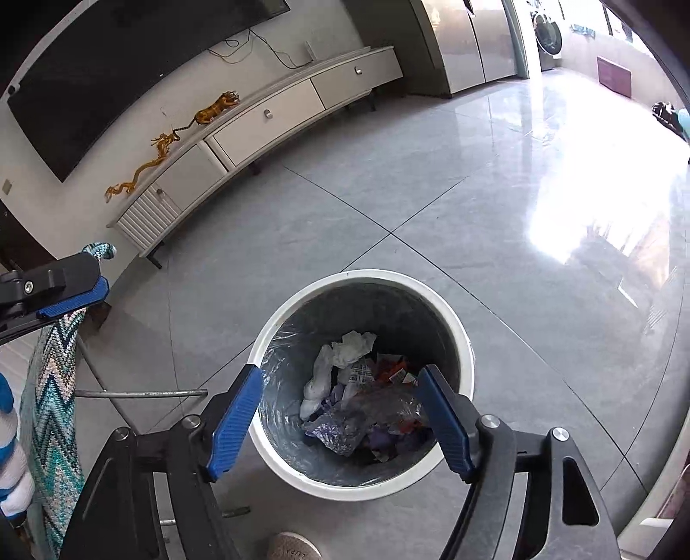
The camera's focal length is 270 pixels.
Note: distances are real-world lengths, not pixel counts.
The straight-line distance between the point at x=332, y=424 and the point at x=197, y=355 is 592 millimeters.
Looking through the camera, the point at x=355, y=526 is about 358 millimeters away.
The depth of the point at x=332, y=424 is 322 millimeters.
Relative to the camera, the point at x=385, y=148 sits at a depth of 960 millimeters.
The camera is separated from the point at x=369, y=295 by 326 millimeters.
